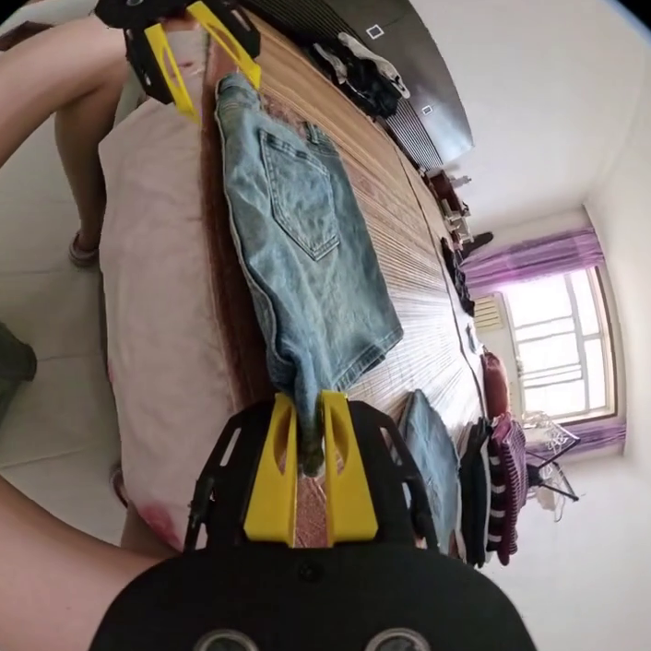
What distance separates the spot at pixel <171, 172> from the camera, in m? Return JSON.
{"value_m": 0.320}

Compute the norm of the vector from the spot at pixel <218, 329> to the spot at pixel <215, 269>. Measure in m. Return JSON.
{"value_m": 0.078}

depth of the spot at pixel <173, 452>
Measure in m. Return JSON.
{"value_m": 0.249}

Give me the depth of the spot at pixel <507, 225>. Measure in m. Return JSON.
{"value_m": 4.633}

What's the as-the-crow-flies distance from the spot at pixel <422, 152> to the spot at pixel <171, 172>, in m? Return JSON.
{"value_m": 2.994}

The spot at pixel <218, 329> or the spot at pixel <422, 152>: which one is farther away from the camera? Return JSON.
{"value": "spot at pixel <422, 152>"}

